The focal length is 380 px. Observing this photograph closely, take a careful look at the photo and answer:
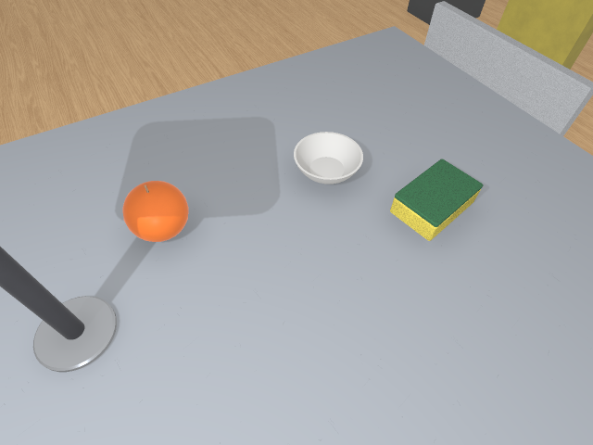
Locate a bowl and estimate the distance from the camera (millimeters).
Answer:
[328, 157], 550 millimeters

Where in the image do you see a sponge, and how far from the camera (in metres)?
(435, 198), 0.463 metres

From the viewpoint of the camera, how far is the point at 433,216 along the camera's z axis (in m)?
0.446

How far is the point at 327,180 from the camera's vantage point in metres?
0.489

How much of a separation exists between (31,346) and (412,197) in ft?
1.450

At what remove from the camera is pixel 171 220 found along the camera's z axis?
16.76 inches

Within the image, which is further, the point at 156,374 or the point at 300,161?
the point at 300,161

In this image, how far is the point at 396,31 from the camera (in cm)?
78.4

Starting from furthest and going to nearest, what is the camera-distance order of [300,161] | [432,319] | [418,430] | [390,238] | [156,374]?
[300,161] → [390,238] → [432,319] → [156,374] → [418,430]

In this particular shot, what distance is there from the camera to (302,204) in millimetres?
501

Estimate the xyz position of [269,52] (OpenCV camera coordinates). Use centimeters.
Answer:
(-14.6, -90.7, 204.4)

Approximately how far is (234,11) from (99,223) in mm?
2256

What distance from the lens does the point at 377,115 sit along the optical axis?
0.616 metres

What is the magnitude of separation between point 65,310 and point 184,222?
14.9 centimetres

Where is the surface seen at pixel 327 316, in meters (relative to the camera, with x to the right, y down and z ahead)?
(0.033, 0.100, 0.406)

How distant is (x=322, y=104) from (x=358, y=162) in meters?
0.168

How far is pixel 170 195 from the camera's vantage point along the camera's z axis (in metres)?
0.428

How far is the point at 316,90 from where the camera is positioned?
2.156 ft

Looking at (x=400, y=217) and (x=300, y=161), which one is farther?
(x=300, y=161)
